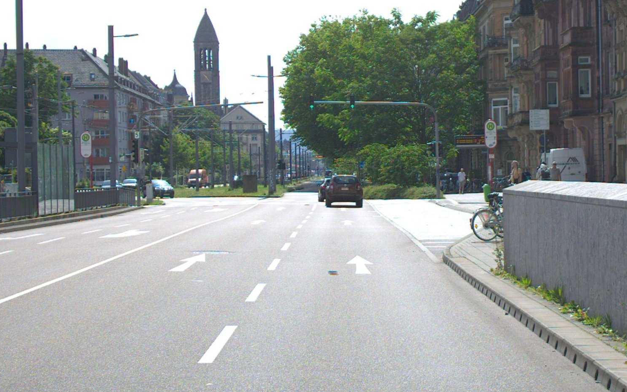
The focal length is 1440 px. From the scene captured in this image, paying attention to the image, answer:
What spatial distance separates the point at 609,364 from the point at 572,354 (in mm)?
1546

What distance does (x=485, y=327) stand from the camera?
15.0m

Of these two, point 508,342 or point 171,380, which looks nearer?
point 171,380

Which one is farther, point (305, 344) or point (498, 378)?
point (305, 344)

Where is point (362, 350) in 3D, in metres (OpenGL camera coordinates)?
(0.44, -1.39, -13.04)

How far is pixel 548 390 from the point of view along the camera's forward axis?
1059cm

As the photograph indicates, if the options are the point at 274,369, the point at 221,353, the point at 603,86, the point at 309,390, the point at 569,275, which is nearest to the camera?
the point at 309,390

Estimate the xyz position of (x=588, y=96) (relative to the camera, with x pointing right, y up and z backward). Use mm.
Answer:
(14046, 5052, -73517)

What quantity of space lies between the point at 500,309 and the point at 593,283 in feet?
7.80

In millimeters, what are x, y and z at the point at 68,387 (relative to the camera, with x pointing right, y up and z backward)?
(-1797, -1394, -10607)

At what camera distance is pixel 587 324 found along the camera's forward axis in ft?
46.0

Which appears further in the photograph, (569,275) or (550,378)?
(569,275)

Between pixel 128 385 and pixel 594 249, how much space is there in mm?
5937

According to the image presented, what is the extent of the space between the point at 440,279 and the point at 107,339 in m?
9.16

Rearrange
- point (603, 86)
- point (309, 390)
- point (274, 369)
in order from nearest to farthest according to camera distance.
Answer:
point (309, 390)
point (274, 369)
point (603, 86)

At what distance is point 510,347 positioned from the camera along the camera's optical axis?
1322cm

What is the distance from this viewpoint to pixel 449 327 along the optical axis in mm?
15033

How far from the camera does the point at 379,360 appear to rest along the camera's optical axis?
12194 millimetres

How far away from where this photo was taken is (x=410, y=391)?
10520mm

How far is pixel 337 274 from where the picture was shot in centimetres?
2304

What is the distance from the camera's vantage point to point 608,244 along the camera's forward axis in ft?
45.8

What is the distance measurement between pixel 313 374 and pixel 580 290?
530cm

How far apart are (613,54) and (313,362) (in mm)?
62838
